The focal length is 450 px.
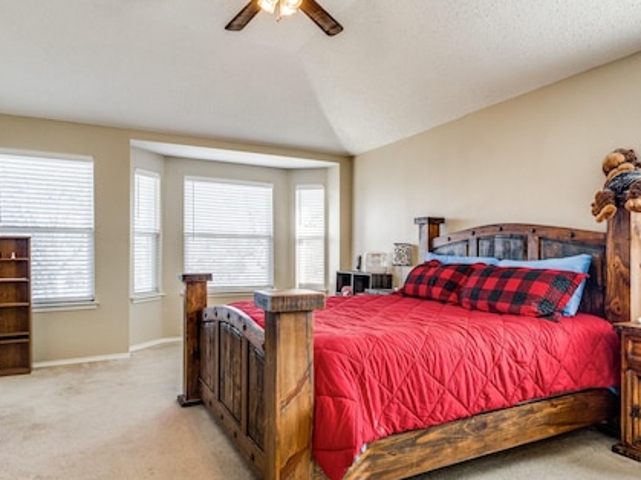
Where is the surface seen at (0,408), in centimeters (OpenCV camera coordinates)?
(-238, 127, 346)

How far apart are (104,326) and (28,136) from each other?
207 centimetres

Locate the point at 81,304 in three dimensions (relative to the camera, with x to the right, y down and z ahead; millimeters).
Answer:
(-2491, 691, 4851)

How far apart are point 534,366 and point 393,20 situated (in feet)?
8.59

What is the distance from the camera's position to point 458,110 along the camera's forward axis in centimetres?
428

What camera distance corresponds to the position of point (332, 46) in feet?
13.1

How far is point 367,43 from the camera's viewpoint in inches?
148

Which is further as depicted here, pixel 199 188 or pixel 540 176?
pixel 199 188

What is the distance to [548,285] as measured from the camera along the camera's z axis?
281 cm

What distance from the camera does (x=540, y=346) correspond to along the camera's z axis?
2.38 meters

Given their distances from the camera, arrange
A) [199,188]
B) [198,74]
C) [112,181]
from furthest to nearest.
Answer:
[199,188] > [112,181] > [198,74]

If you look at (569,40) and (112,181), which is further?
(112,181)

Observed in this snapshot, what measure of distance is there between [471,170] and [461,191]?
23 centimetres

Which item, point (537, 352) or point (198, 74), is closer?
point (537, 352)

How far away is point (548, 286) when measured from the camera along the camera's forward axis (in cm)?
280

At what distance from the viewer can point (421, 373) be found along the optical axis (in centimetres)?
202

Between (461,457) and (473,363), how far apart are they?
47cm

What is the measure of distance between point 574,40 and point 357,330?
8.15 feet

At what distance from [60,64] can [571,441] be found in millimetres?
4846

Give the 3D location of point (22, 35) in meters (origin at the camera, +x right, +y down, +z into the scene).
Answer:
(-2.30, -1.58, 3.70)

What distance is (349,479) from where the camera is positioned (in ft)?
6.15

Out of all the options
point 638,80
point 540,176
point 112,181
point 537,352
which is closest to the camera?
point 537,352

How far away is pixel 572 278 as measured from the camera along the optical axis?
282 cm
